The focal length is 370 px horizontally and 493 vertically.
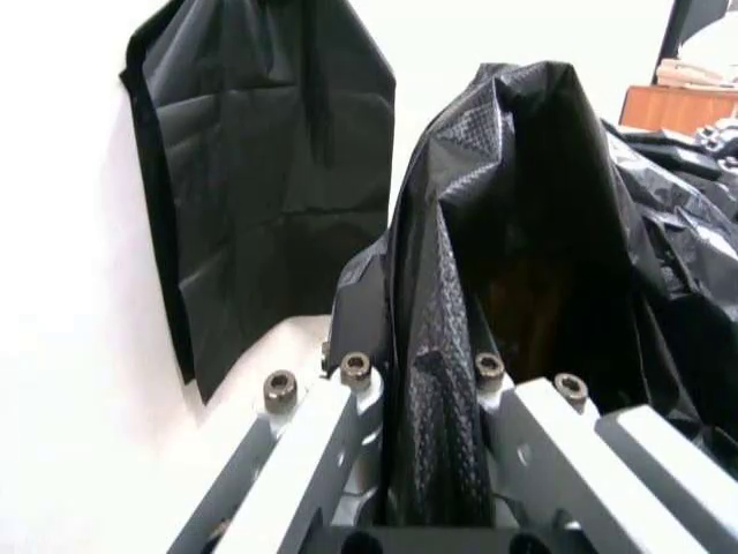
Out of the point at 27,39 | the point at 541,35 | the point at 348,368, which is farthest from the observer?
the point at 541,35

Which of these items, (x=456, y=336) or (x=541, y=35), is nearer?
(x=456, y=336)

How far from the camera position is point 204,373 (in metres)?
0.396

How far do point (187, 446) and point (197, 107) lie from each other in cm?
30.6

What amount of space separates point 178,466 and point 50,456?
133 mm

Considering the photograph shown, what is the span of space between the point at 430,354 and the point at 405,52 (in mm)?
535

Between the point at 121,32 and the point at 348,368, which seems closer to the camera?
the point at 348,368

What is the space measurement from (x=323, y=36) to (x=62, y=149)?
0.264m

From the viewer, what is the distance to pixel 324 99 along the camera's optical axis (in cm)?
44.5

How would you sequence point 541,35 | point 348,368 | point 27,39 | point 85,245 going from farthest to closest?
point 541,35
point 85,245
point 27,39
point 348,368

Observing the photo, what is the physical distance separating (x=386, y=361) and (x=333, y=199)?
1.292 ft

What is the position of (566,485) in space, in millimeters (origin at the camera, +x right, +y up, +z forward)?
(35, -27, 65)

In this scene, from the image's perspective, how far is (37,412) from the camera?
342mm

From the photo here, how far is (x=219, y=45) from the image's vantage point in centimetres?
34.9

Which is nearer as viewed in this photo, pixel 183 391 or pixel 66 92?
pixel 66 92

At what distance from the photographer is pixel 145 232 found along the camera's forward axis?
36.9 cm

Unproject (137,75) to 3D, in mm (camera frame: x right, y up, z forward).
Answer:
(-201, 134, 327)

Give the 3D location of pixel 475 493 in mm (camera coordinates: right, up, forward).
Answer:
(24, -35, 82)

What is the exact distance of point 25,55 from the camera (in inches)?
11.07

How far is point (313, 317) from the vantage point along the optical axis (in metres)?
0.553

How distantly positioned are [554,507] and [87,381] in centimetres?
43.0

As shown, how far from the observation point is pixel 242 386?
498 mm

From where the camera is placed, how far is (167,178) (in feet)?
1.060
